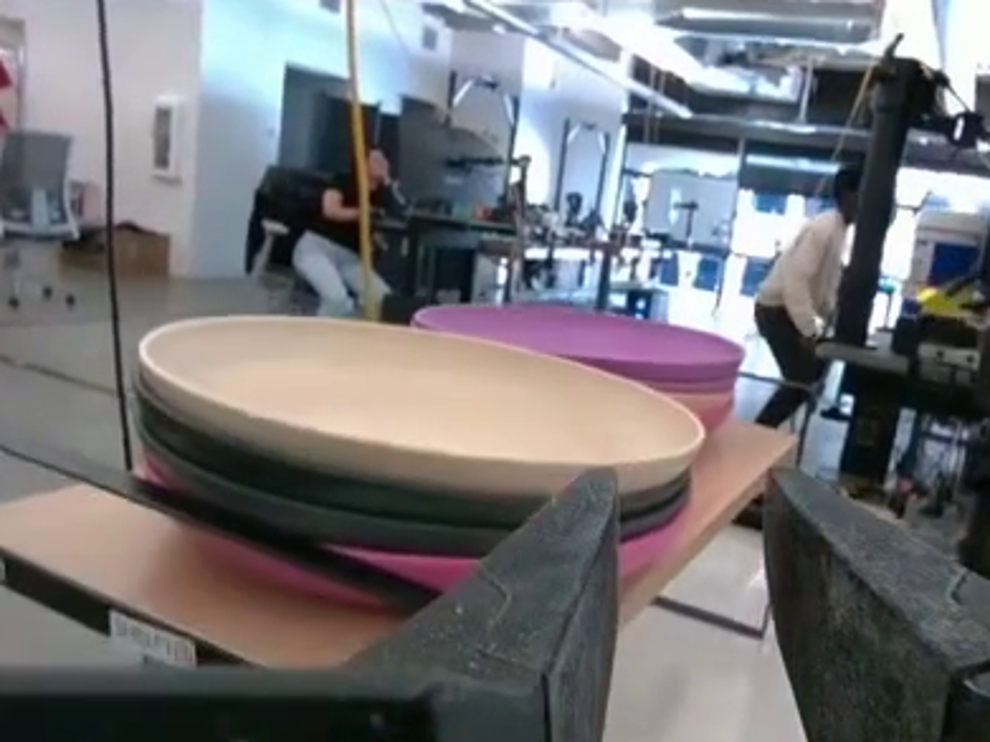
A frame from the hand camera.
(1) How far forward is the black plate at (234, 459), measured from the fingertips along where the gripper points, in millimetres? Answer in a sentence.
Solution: For the fingertips to be even with the black plate at (234, 459), the arm must advance 99 millimetres.
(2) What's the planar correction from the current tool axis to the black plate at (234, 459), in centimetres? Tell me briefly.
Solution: Move the gripper 11.3 centimetres left and 4.0 centimetres down.
